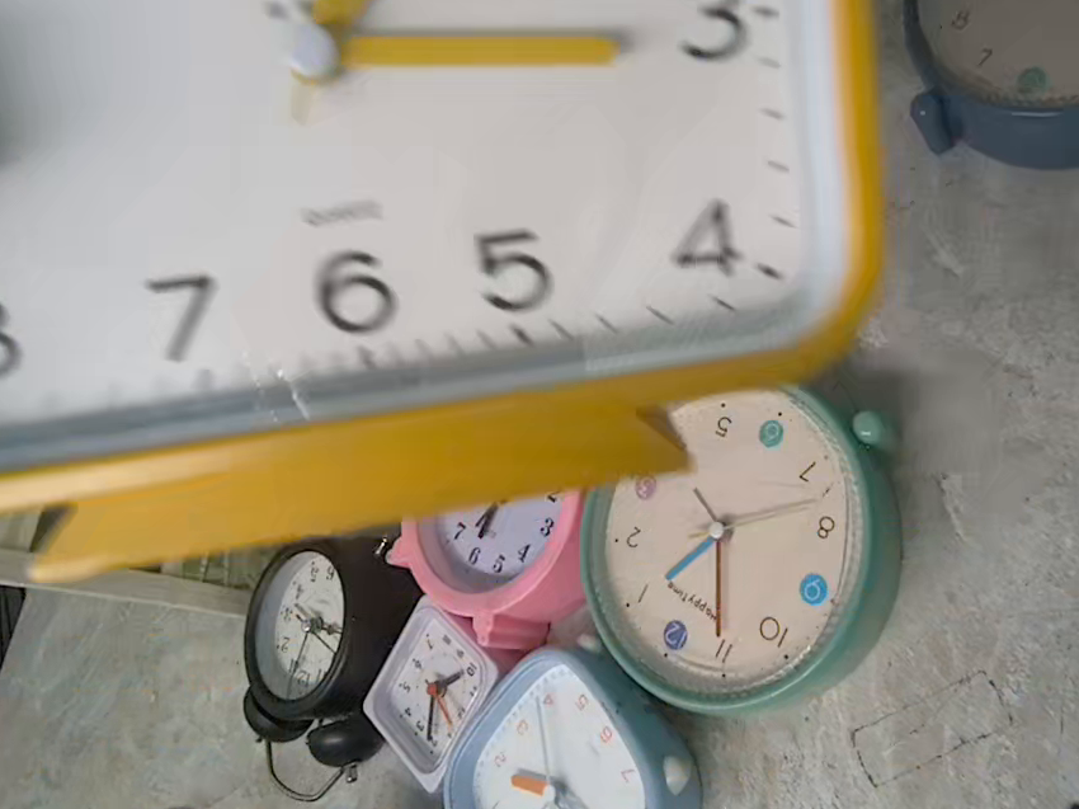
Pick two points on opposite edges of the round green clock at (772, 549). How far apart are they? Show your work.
Real span ~ 12.7 cm
Edge pixels: (583, 562), (897, 542)
Span in the image = sqrt((897 - 583)**2 + (562 - 542)**2) = 315 px
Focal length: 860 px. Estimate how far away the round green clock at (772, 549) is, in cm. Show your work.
Depth = focal length * real span / span in the image = 860 * 12.7 / 315 = 34.7 cm
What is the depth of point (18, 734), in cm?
60.2
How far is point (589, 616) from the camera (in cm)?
38.3
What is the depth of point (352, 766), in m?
0.430
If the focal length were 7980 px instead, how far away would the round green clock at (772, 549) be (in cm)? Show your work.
Depth = focal length * real span / span in the image = 7980 * 12.7 / 315 = 321.7 cm
